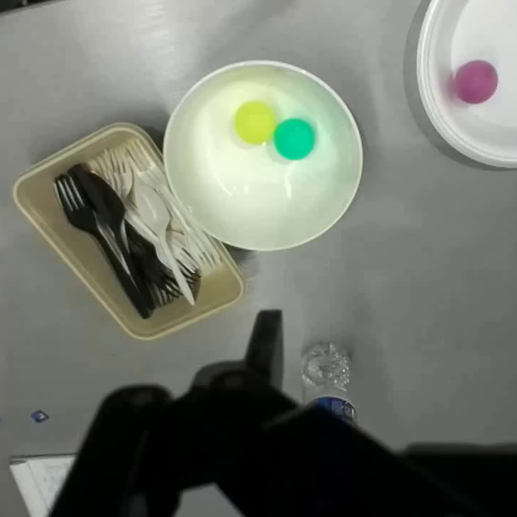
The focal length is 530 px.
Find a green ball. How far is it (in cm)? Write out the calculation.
Position in the image: (294, 135)
Endpoints: (273, 139), (314, 139)
Size in pixels = 314 - 273 = 41 px
Actual size ≈ 3.9 cm
Distance from the camera = focal length · actual size / size in pixels = 530 · 3.9 / 41 = 50.4 cm
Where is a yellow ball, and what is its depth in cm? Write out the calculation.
Position in the image: (255, 120)
Endpoints: (255, 101), (255, 144)
Size in pixels = 144 - 101 = 43 px
Actual size ≈ 3.9 cm
Distance from the camera = focal length · actual size / size in pixels = 530 · 3.9 / 43 = 48.1 cm
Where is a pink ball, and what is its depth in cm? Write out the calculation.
Position in the image: (476, 76)
Endpoints: (468, 62), (484, 101)
Size in pixels = √((484 - 468)² + (101 - 62)²) = 42 px
Actual size ≈ 3.9 cm
Distance from the camera = focal length · actual size / size in pixels = 530 · 3.9 / 42 = 49.2 cm
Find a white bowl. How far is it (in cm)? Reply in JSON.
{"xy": [265, 202], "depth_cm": 54.3}
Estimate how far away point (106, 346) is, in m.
0.658
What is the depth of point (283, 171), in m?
0.537
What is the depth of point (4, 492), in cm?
79.1
